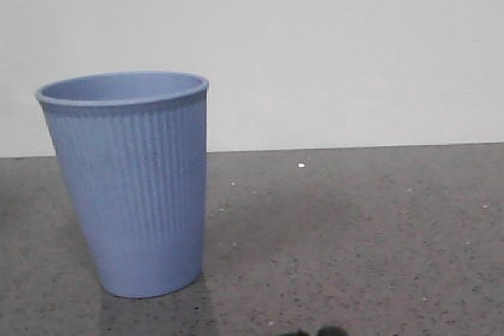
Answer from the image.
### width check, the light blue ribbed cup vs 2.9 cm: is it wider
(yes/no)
Yes.

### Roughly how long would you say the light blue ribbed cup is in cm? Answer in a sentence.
In real life, the light blue ribbed cup is about 12.5 cm long.

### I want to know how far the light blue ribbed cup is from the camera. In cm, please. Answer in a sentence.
The distance between the lens and the light blue ribbed cup is 28.2 cm.

